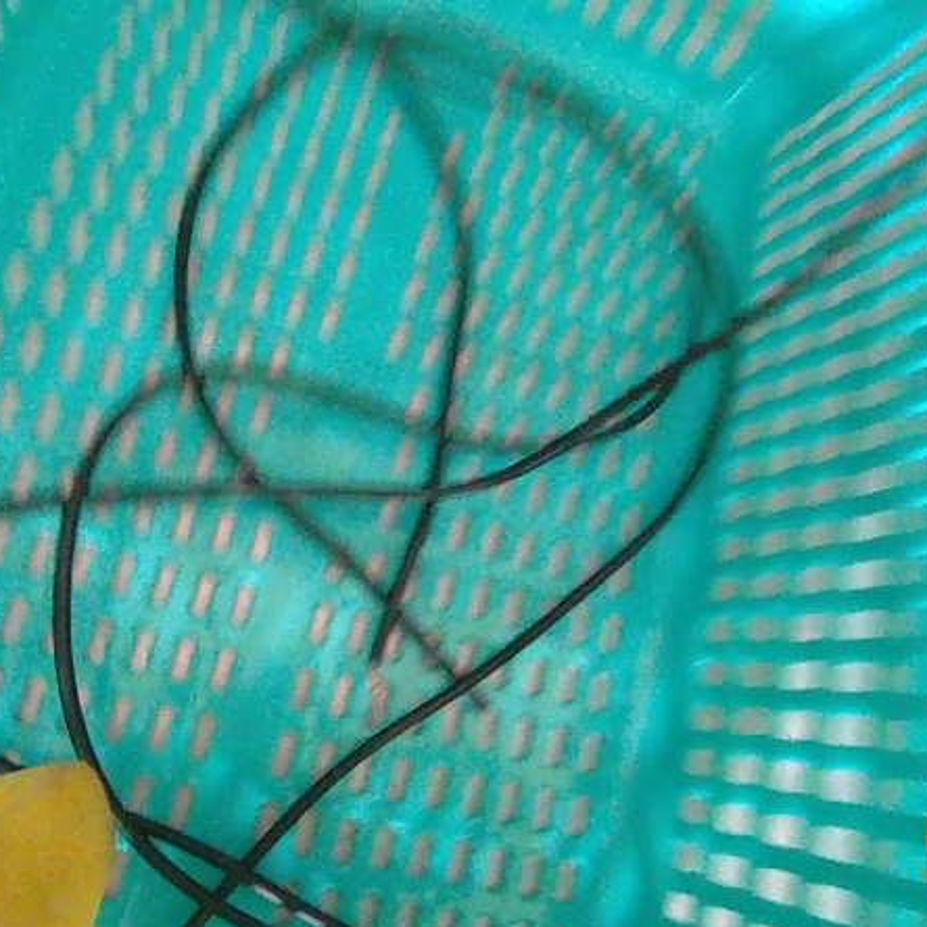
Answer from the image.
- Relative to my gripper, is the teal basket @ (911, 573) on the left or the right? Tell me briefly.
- Right, I think.
